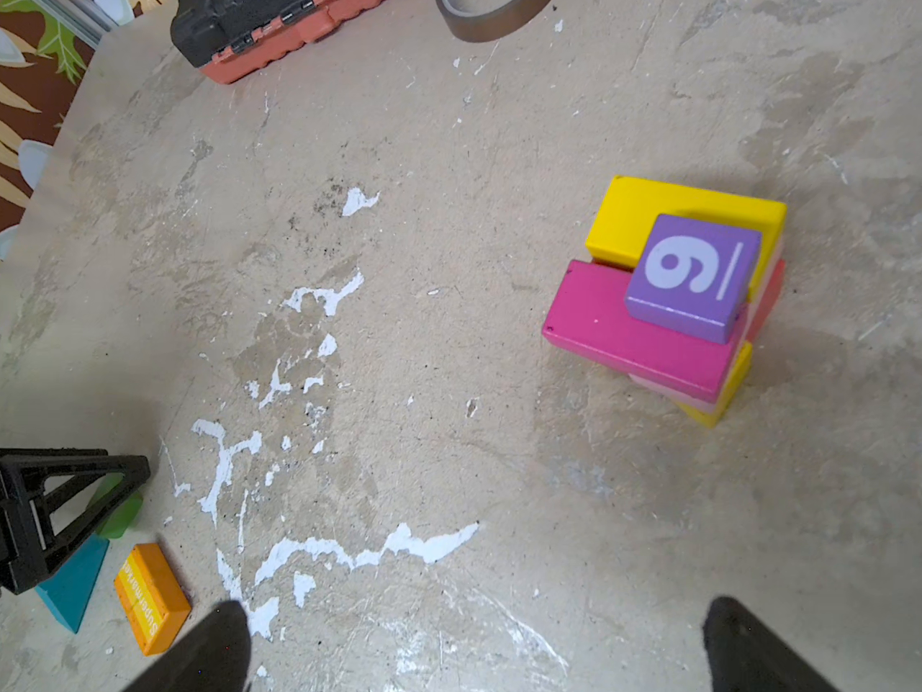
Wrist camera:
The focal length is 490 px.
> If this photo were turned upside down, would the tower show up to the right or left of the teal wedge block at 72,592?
left
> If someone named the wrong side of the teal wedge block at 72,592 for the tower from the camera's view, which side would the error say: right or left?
left
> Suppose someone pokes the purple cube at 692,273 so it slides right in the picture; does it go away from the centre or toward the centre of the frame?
away from the centre
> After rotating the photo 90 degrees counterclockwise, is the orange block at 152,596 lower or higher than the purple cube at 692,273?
lower
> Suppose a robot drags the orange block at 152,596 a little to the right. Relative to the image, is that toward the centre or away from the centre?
toward the centre
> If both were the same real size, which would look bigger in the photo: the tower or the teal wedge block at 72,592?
the tower
